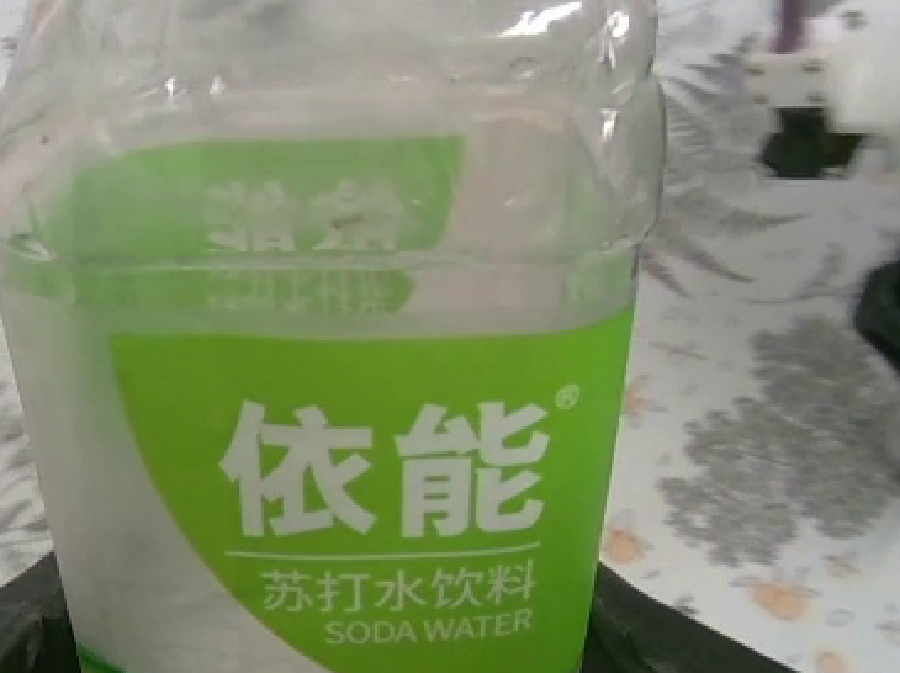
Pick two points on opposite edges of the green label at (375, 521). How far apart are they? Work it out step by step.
True span: about 3.7 cm
Opposite edges: (184, 531), (600, 511)
Apparent span = sqrt((600 - 184)^2 + (531 - 511)^2) = 416 px
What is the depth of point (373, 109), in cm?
7.0
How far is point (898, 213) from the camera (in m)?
0.412
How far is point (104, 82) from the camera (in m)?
0.074
